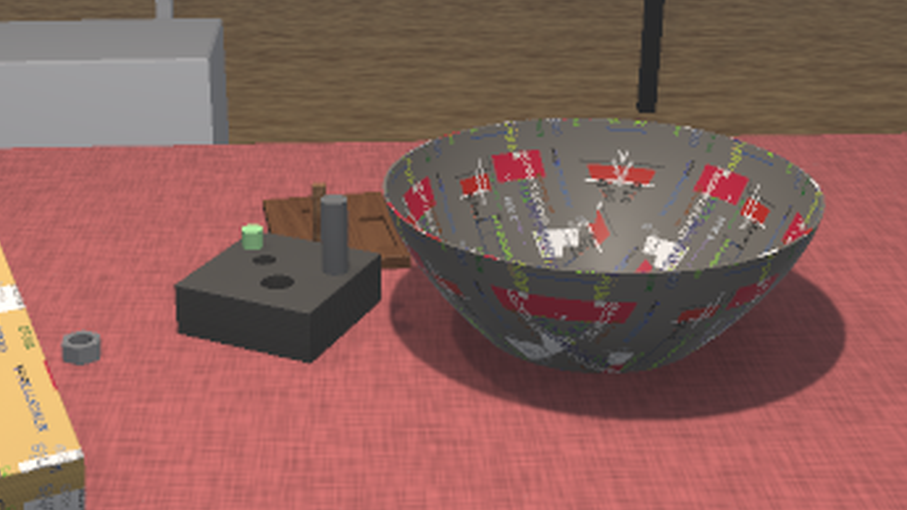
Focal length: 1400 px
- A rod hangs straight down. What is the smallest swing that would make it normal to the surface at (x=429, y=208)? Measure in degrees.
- 58°
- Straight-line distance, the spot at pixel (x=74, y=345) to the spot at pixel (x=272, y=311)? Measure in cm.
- 11cm
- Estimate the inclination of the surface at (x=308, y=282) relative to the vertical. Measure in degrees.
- 89°
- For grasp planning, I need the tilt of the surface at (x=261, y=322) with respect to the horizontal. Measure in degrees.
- 90°
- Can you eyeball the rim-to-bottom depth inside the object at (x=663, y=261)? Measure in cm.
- 8cm
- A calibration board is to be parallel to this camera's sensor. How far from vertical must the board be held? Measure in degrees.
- 24°
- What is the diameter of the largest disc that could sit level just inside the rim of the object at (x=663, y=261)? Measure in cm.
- 22cm
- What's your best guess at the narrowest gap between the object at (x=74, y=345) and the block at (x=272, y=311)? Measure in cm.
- 4cm
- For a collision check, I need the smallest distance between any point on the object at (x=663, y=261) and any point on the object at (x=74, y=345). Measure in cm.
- 17cm
